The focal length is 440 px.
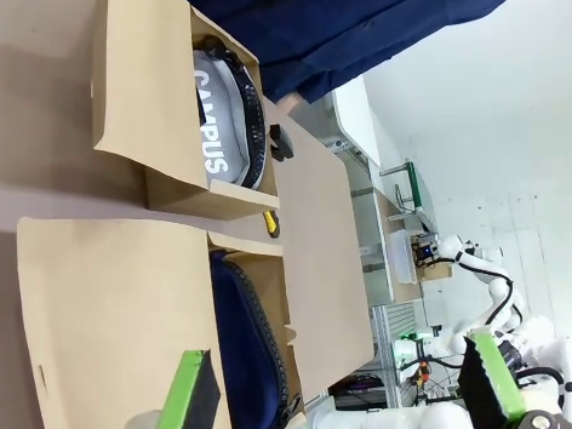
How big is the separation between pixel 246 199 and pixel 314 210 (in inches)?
19.13

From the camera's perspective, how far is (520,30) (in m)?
2.336

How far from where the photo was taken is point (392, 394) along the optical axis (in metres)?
2.078

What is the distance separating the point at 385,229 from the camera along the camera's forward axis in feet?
7.514

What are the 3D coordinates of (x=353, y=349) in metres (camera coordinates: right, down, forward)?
(0.164, 0.333, 1.042)

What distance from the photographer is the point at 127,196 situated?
465 millimetres

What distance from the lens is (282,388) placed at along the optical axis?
0.444 m

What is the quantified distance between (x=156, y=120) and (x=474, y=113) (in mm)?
3344

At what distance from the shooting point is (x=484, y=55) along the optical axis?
2.584 metres

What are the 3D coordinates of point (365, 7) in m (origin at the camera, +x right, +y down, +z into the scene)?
(0.142, -0.388, 0.753)

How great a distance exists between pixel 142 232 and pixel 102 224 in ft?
0.131

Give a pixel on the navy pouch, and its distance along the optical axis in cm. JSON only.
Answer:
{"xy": [247, 354], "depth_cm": 45.3}

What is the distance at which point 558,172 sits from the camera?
9.991 feet

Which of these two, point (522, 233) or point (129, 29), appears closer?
point (129, 29)

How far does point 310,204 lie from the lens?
38.77 inches

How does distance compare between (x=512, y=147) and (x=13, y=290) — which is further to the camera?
(x=512, y=147)

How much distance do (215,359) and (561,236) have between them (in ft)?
11.005

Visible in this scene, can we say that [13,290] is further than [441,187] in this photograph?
No
